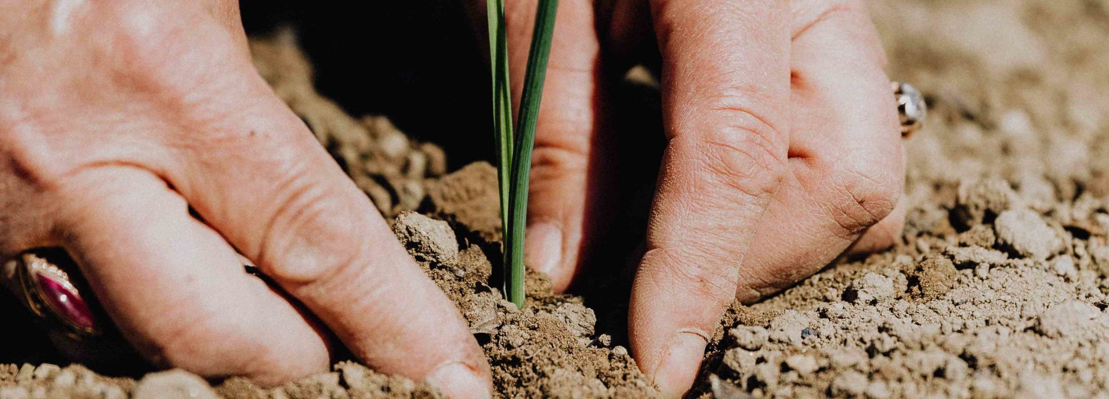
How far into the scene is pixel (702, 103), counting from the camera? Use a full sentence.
From where the picture was taken, pixel (702, 103) is about 0.150m away.
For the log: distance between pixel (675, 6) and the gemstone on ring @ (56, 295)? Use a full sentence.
As the crow flies, pixel (675, 6) to the gemstone on ring @ (56, 295) is 0.110m.
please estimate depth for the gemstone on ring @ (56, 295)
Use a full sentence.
From the viewpoint of this photo, the gemstone on ring @ (56, 295) is 0.128m away.
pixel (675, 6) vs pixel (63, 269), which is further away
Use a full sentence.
Comparing pixel (675, 6) with pixel (63, 269), the object at greater depth is pixel (675, 6).
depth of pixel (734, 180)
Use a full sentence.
The distance from the camera to pixel (734, 180) comes out to 0.148m.
